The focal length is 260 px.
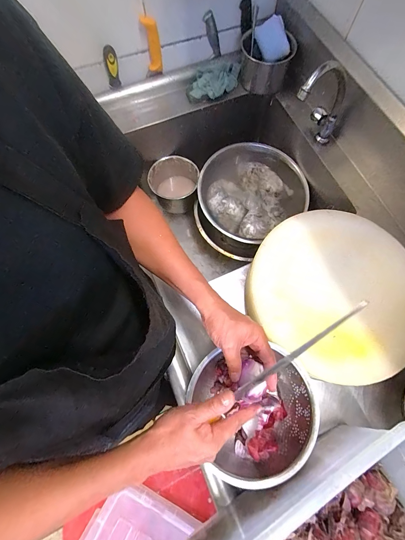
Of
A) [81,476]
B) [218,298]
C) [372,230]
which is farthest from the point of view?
[372,230]

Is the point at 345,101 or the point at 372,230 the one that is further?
the point at 345,101

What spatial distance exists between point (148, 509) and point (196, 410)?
0.551 metres

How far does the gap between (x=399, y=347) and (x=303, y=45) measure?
2.528ft

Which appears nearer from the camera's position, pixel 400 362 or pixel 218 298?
pixel 218 298

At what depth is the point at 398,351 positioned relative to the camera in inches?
19.25

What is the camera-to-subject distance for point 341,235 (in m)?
0.557

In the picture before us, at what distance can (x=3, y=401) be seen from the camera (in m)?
0.202

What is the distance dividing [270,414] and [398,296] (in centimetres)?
34.9

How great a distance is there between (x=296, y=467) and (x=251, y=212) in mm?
617

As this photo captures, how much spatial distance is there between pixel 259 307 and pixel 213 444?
0.809 feet

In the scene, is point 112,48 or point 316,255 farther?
point 112,48

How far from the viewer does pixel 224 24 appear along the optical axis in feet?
2.211

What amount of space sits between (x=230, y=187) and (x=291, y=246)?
372mm

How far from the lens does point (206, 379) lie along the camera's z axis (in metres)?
0.536

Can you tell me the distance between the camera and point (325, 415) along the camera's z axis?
53.2 centimetres

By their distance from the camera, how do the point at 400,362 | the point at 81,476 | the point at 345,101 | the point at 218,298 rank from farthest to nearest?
the point at 345,101 > the point at 400,362 > the point at 218,298 > the point at 81,476

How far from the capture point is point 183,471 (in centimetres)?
72.6

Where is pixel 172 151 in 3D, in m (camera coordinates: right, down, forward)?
(-0.097, -0.394, 0.863)

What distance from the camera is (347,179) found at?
68.3cm

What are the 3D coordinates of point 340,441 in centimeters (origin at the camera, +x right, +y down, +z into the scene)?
(24.6, 30.3, 46.1)

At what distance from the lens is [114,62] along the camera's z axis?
669mm

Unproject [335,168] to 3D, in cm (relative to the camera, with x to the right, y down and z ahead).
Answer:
(38.3, -29.2, 72.0)
